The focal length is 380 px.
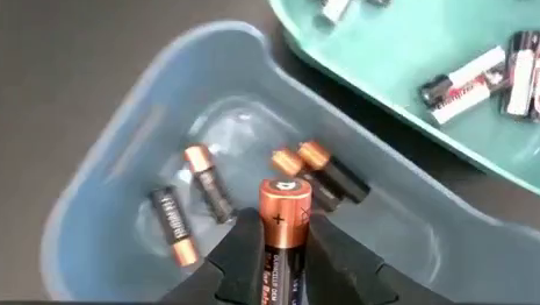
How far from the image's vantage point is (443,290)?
0.223 meters

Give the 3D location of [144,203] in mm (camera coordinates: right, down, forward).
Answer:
(-76, 31, 222)

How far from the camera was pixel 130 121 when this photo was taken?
6.26 inches

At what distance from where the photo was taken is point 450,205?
0.197m

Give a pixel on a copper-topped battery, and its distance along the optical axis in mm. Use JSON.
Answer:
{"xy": [282, 261], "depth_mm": 99}

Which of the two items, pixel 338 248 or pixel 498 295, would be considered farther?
pixel 498 295

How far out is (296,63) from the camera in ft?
0.775

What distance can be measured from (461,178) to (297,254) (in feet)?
0.593

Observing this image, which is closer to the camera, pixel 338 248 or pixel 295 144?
pixel 338 248

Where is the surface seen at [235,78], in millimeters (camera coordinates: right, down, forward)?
(-19, -40, 205)

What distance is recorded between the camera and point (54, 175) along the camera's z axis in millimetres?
228

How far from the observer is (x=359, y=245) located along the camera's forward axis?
8.4cm

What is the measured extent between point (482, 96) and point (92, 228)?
22.7 cm

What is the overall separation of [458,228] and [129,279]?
18.6 centimetres

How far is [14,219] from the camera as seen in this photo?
8.94 inches

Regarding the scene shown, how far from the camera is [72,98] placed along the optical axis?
0.752 feet

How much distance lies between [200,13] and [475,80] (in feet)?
0.552

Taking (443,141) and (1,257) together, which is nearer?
(443,141)
